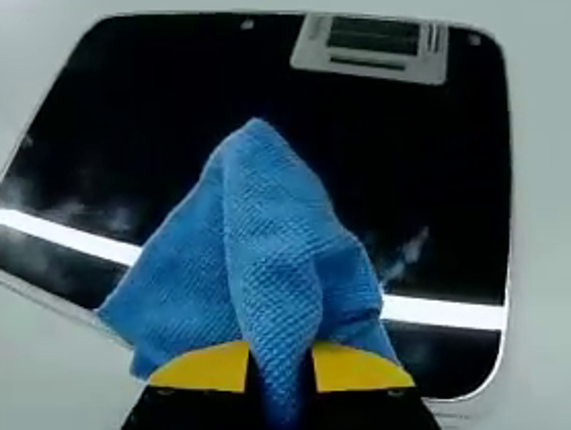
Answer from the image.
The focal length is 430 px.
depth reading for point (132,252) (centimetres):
16.3
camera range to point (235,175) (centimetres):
13.0
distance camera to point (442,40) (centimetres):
18.0
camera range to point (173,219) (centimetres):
13.9
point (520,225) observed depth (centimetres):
14.6
